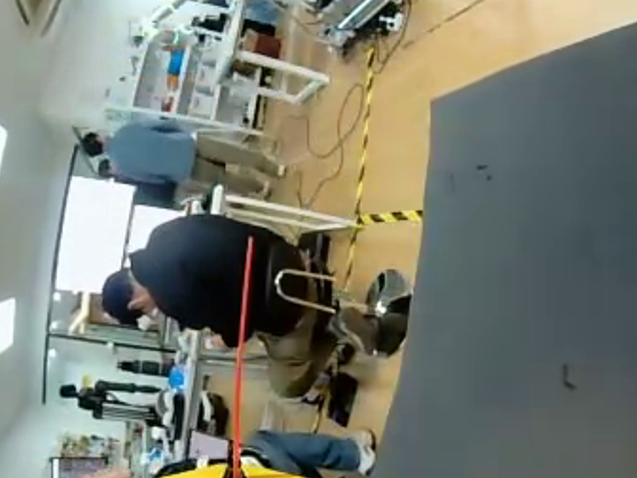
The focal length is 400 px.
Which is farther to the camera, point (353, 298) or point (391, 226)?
point (353, 298)

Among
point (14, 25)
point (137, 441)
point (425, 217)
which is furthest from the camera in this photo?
point (137, 441)

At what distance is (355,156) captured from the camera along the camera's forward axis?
224.9 cm

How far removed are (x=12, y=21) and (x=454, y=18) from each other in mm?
3262

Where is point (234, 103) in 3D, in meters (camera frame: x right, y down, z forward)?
(-0.869, -1.517, 4.181)

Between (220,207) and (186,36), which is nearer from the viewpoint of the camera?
(220,207)

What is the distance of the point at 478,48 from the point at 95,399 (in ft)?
13.39

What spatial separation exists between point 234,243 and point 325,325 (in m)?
0.46

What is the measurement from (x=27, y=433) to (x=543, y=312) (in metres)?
5.48

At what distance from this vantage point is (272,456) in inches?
47.13

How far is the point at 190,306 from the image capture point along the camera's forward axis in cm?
123.6

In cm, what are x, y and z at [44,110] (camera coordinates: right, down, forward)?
(-291.6, -156.1, 352.5)

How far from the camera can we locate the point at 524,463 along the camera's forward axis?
0.24m

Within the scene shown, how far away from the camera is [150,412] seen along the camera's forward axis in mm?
3425

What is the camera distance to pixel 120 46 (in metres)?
3.75

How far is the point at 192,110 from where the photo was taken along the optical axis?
4.06 m

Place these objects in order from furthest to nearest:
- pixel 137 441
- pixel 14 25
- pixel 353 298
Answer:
pixel 137 441, pixel 14 25, pixel 353 298

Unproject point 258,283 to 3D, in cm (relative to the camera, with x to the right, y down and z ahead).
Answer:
(-19.4, 14.5, 128.7)

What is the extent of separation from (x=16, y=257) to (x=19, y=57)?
2.32m

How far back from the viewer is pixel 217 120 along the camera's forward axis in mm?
4123

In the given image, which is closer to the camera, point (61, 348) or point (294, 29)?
point (294, 29)

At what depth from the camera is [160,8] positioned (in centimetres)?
194.7

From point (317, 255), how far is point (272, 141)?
1798mm
